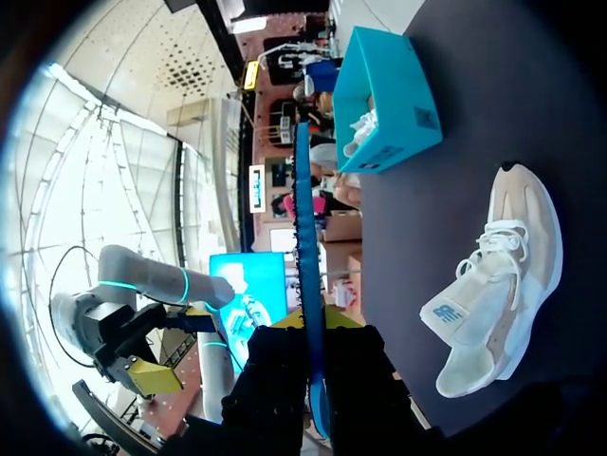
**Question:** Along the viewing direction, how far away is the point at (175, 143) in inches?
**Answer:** Around 193.2 inches.

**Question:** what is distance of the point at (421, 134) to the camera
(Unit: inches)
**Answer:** Looks like 11.6 inches.

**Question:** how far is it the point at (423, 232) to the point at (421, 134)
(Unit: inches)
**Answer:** About 8.6 inches, straight-line.

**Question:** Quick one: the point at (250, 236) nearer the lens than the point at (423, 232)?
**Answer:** No

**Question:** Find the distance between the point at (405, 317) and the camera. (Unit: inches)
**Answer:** Maybe 19.4 inches.

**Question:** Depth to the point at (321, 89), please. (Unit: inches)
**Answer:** Its depth is about 109.9 inches.

